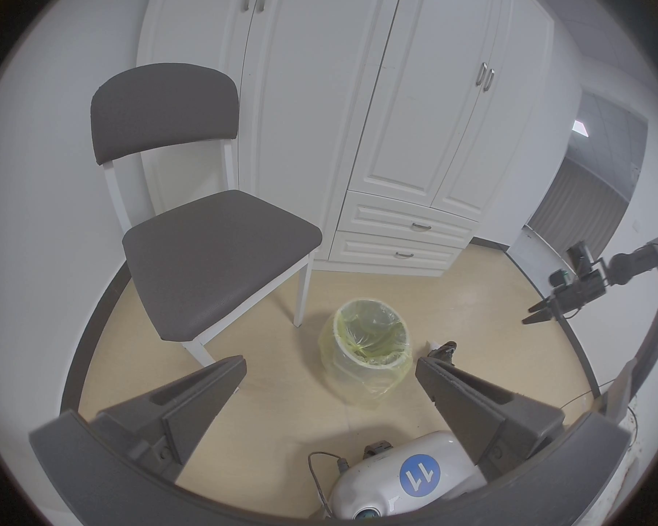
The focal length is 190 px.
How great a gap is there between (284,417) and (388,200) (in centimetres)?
86.7

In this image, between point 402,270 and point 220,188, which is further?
point 402,270

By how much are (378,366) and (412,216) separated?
0.653m

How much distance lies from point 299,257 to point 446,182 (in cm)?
73.1

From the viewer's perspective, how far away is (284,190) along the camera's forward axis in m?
0.663

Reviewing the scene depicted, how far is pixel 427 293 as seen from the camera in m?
1.026

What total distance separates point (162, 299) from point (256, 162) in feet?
1.748

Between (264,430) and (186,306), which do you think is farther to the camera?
(264,430)

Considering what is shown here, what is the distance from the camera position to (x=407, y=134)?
56.2cm

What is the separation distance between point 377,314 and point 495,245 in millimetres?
2352

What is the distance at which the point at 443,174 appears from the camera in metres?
0.673

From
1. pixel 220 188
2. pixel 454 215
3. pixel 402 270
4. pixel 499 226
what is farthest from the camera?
pixel 499 226

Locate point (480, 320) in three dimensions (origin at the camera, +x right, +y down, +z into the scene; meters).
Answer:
(0.932, 0.349, 0.936)

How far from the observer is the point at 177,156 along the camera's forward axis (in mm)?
495

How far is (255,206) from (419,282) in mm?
999

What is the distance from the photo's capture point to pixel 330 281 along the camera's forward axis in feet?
3.114

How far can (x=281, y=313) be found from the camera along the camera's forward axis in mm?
750

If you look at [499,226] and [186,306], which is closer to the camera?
[186,306]

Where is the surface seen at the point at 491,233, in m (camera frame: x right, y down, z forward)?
(1.813, -0.340, 1.688)

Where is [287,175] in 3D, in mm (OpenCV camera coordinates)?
(-146, -311, 626)

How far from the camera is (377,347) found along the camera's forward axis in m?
0.567

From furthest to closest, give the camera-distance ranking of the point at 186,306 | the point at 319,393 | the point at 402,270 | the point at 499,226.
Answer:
the point at 499,226 → the point at 402,270 → the point at 319,393 → the point at 186,306

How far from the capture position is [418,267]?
105.8 cm
